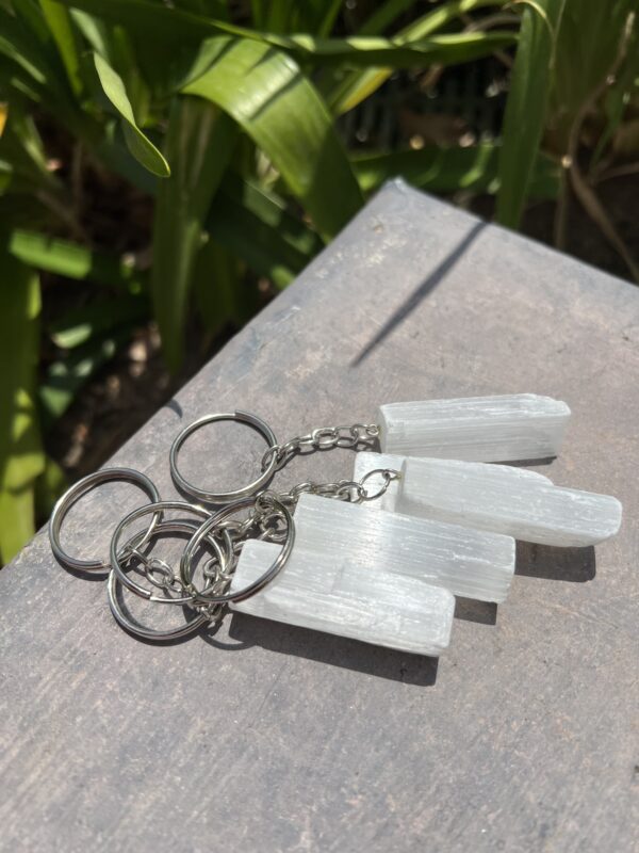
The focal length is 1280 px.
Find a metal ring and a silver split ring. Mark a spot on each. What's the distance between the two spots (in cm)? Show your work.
Metal ring: pixel (137, 625), depth ≈ 29.4 cm
Silver split ring: pixel (80, 494), depth ≈ 31.7 cm
Difference across the image ≈ 3.4 cm
Depth difference = 31.7 - 29.4 = 2.3 cm
Total distance = √(difference across the image² + depth difference²) = √(3.4² + 2.3²) = 4.1 cm
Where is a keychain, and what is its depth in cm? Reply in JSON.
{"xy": [356, 522], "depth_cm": 29.5}
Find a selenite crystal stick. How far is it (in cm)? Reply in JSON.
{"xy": [407, 546], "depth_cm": 29.4}
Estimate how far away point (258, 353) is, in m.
0.338
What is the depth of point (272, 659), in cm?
29.3
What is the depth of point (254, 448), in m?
0.322
